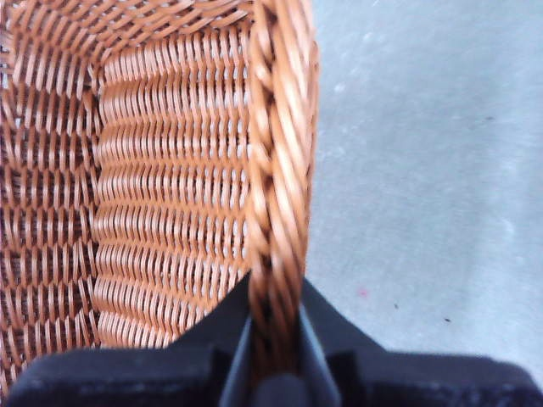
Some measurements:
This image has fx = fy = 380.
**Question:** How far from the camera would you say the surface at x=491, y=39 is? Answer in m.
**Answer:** 0.494 m

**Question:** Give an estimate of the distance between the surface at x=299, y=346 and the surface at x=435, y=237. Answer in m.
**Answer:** 0.375 m

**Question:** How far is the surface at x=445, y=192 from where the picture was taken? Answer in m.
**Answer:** 0.446 m

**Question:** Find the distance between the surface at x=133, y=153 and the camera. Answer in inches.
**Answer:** 7.7 in

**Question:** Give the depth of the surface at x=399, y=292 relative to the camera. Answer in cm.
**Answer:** 42.2 cm

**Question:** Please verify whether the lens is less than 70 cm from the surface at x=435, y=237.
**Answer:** yep

